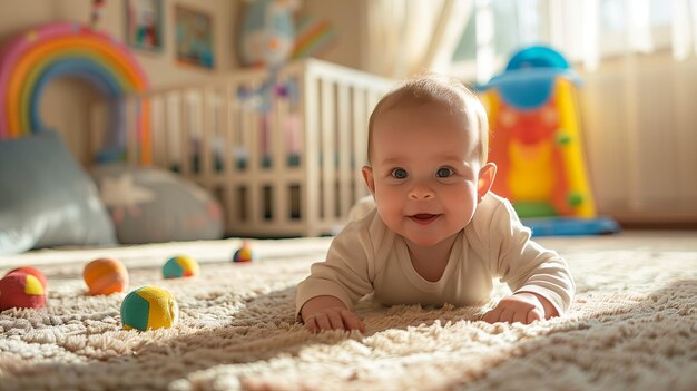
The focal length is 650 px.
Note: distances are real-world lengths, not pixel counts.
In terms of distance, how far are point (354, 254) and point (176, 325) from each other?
0.23m

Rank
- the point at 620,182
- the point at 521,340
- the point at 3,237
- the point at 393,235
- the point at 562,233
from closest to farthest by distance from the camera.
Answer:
the point at 521,340 → the point at 393,235 → the point at 3,237 → the point at 562,233 → the point at 620,182

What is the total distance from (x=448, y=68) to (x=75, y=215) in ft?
5.90

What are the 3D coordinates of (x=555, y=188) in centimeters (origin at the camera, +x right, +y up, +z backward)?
(73, 2, -230)

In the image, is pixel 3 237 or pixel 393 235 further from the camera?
pixel 3 237

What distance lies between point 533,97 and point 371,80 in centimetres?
73

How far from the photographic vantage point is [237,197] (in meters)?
2.67

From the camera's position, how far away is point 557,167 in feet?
7.54

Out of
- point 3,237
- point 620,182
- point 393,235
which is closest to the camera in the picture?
point 393,235

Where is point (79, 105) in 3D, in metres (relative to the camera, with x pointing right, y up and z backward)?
(-1.23, 0.41, -2.97)

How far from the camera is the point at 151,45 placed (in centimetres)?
316

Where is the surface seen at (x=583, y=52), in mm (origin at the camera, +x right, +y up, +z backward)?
(950, 575, -2615)

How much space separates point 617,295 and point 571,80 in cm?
167

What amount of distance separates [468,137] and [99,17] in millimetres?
2617

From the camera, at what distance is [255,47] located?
3.51 meters

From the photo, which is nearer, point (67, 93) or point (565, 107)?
point (565, 107)

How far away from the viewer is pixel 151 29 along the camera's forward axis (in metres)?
3.15

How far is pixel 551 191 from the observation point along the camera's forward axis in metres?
2.31

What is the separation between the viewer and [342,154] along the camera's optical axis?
2.59 meters

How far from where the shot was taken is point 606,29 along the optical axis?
8.64ft

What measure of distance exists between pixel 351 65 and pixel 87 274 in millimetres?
2633

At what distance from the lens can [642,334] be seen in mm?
579
